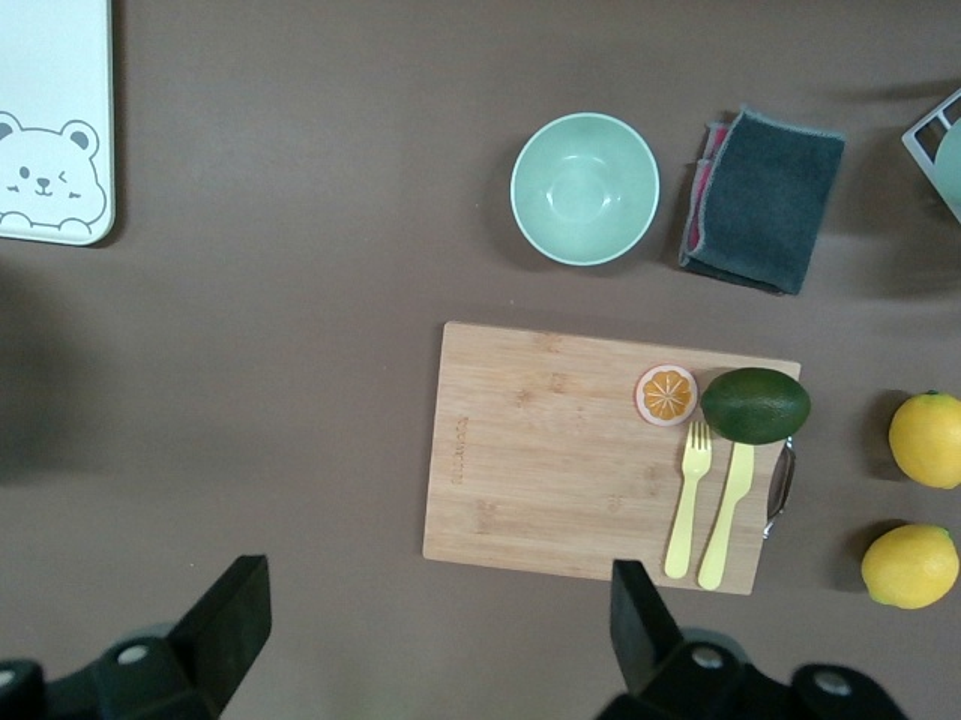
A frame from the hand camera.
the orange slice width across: 5.6 centimeters.
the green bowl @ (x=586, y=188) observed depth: 50.6 centimeters.
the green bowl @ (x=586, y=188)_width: 12.0 centimeters.
